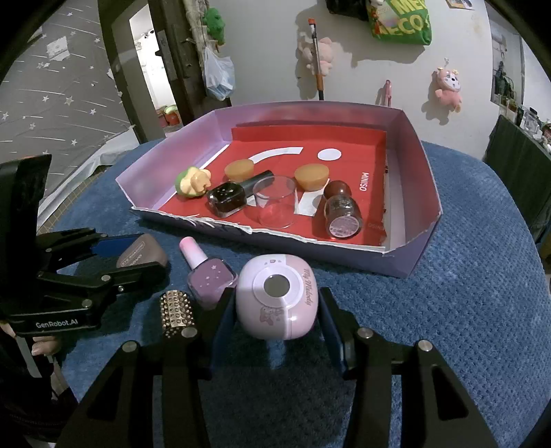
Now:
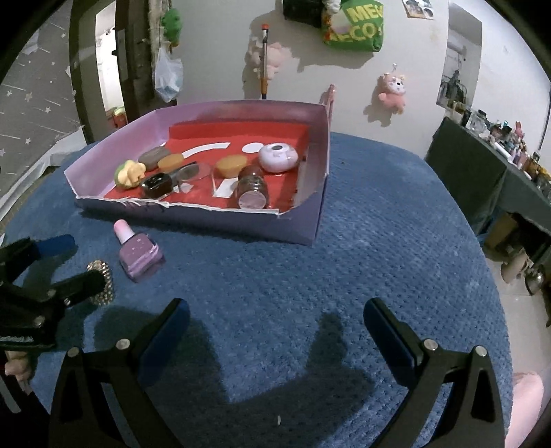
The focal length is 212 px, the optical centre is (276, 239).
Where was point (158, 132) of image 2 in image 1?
[220, 134]
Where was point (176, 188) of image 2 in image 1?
[250, 200]
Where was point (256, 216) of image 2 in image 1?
[358, 252]
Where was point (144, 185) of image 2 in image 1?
[212, 197]
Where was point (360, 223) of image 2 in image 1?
[448, 251]
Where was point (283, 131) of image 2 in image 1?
[358, 137]
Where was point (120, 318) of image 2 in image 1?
hidden
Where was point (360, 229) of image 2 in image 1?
[448, 259]
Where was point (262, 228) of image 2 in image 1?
[360, 262]
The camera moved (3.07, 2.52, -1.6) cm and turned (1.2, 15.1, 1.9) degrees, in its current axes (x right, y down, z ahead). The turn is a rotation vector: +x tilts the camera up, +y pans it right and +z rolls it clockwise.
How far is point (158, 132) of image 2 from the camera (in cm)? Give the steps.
Same point in image 1: (220, 134)
Lens distortion: too large to triangulate
Estimated depth ≈ 33.3 cm
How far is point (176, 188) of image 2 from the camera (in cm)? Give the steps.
Same point in image 1: (250, 200)
Lens distortion: too large to triangulate
Estimated depth ≈ 22.7 cm
